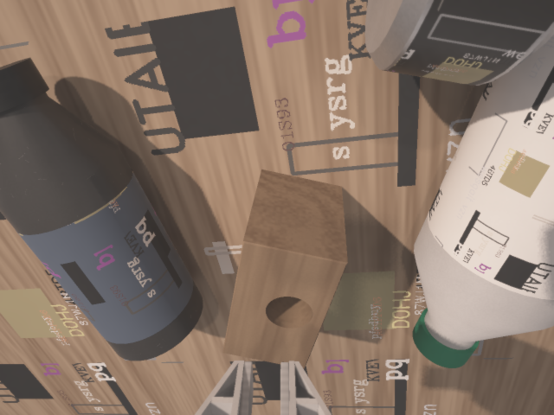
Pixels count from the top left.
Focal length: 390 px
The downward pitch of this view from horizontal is 55 deg.
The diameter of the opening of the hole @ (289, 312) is 0.8 in.
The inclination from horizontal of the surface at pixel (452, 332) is 40 deg.
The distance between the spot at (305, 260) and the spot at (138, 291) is 3.4 in.
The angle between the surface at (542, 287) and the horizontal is 4 deg.
